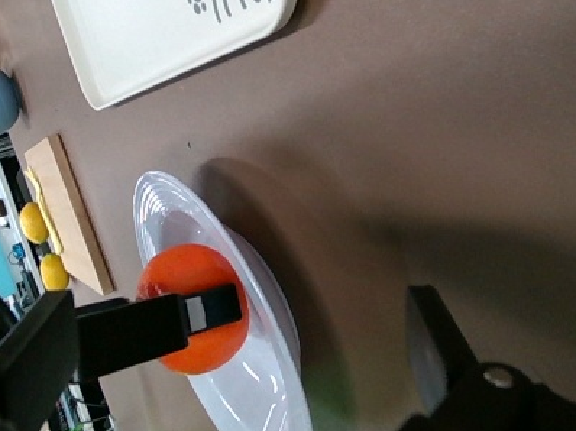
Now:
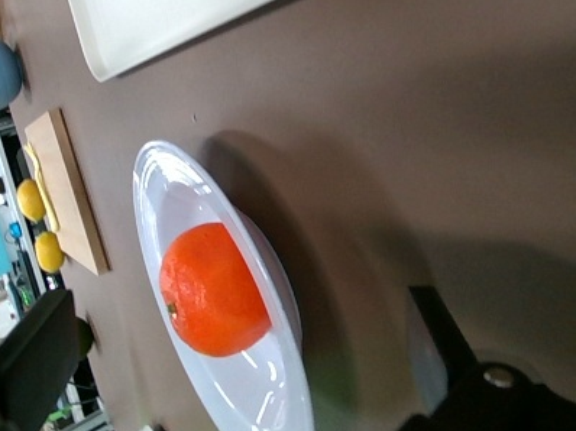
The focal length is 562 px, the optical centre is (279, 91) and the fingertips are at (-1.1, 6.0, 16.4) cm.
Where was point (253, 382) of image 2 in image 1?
[257, 395]
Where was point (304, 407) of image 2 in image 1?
[303, 414]
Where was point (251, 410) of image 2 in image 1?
[255, 422]
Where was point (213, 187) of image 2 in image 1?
[208, 214]
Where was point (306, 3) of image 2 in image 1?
[285, 42]
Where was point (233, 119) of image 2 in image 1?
[225, 147]
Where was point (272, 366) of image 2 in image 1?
[274, 379]
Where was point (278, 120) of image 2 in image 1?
[267, 148]
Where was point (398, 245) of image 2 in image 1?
[391, 246]
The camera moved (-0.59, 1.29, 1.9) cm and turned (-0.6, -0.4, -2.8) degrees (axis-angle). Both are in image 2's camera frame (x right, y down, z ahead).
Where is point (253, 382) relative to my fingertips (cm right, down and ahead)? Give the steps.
Match in image 1: (257, 395)
Lens distortion: small
Corrected for the turn = (257, 395) rotated by (0.6, 0.4, 2.8) degrees = (246, 386)
Shift in x = 246 - 253 = -7 px, too small to triangulate
Depth ~ 36.8 cm
Right of the camera = (x - centre x) * depth / focal length = (253 - 279) * 36.8 / 562 = -1.7 cm
Down from the camera = (y - centre y) * depth / focal length = (382 - 91) * 36.8 / 562 = 19.1 cm
From the fingertips = (right, down, depth) - fingertips = (-1.7, 19.1, 36.8) - (-1.1, 6.0, 16.4) = (-0.6, 13.1, 20.4) cm
Would closing now pinch that exact spot? no
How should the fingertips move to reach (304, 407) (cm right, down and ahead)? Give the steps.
Match in image 1: (303, 414)
Lens distortion: small, but the point shifts too little to triangulate reliably
Depth ~ 26.7 cm
Right of the camera = (x - centre x) * depth / focal length = (304 - 279) * 26.7 / 562 = 1.2 cm
Down from the camera = (y - centre y) * depth / focal length = (407 - 91) * 26.7 / 562 = 15.0 cm
From the fingertips = (right, down, depth) - fingertips = (1.2, 15.0, 26.7) - (-1.1, 6.0, 16.4) = (2.3, 9.0, 10.3) cm
Would closing now pinch that exact spot? no
